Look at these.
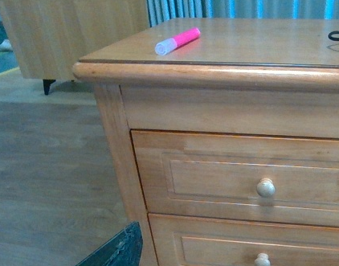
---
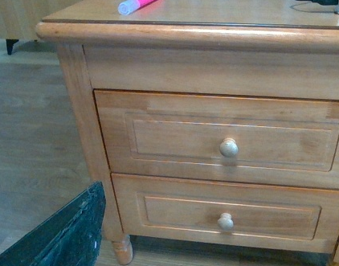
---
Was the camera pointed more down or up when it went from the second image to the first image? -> Up
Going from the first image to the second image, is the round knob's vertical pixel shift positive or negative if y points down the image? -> Negative
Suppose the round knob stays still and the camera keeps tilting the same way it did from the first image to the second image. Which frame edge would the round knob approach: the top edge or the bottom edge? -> The top edge
